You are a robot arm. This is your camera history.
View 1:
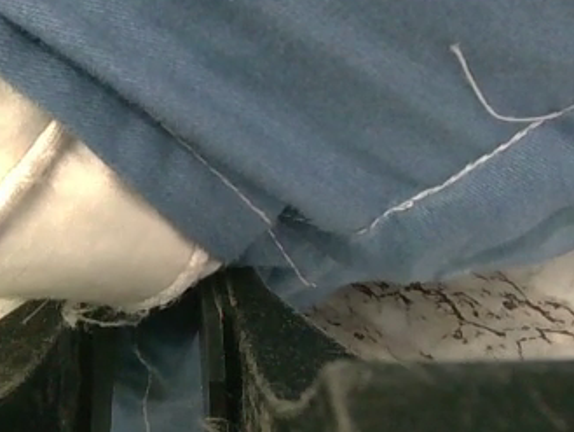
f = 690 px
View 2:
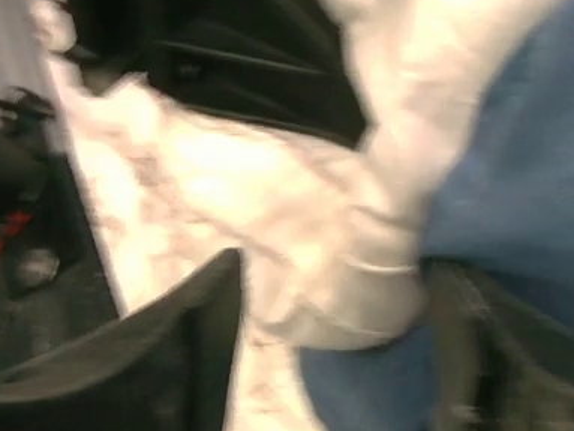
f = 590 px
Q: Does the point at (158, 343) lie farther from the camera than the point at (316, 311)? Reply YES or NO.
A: NO
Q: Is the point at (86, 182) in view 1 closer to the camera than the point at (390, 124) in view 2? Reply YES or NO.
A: YES
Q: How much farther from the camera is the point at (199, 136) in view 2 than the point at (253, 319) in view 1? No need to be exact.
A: 0.10 m
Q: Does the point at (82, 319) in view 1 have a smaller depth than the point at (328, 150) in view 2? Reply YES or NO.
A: YES
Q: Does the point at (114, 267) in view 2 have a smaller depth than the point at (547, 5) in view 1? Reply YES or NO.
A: NO
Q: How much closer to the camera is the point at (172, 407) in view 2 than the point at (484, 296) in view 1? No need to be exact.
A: 0.11 m
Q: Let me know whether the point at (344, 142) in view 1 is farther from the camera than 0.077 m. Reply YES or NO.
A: YES
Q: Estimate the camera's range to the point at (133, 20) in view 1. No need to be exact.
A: 0.08 m
